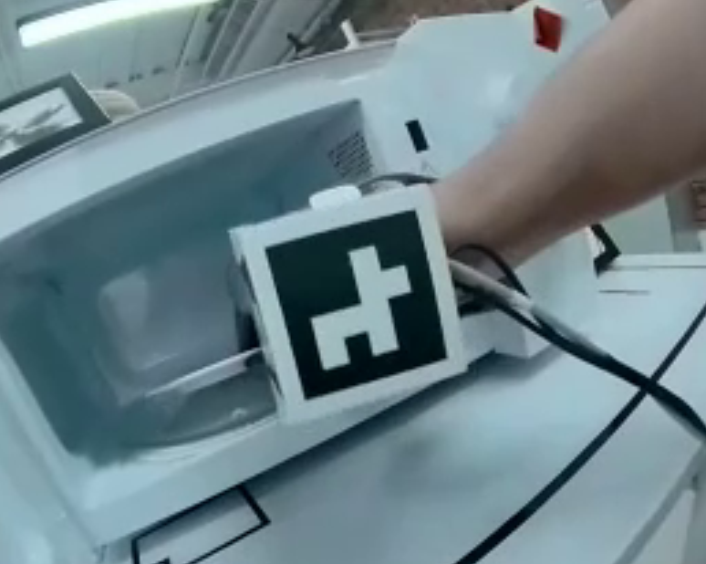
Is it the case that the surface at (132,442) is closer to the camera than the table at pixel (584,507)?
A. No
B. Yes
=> A.
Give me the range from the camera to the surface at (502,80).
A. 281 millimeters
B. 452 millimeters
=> A.
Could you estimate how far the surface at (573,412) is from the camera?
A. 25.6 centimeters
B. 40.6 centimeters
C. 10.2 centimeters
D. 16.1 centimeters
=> A.
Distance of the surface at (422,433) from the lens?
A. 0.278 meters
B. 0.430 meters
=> A.
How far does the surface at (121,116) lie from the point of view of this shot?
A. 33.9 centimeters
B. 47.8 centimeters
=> A.
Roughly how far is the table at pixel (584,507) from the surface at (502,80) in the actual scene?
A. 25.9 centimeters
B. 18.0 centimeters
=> A.
